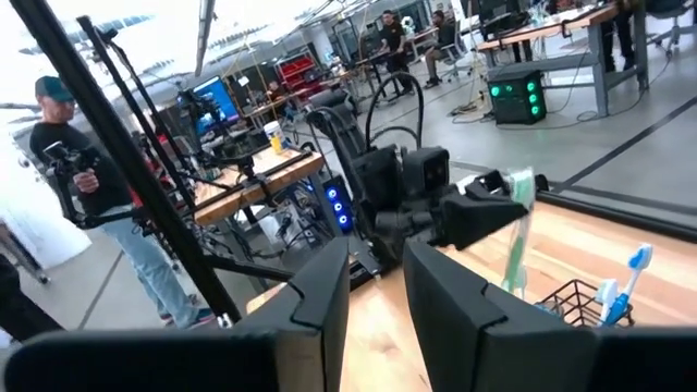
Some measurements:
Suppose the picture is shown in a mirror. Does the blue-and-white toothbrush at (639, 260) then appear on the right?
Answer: no
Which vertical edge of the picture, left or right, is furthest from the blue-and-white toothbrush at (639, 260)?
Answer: left
